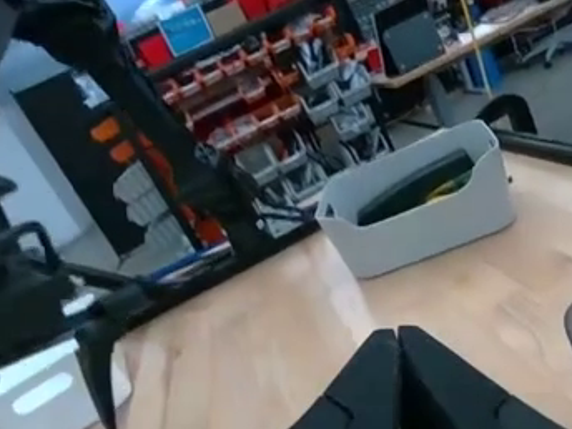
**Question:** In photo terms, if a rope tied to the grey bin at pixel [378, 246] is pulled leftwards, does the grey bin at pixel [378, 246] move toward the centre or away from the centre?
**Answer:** toward the centre

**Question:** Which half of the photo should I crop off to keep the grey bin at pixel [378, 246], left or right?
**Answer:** left

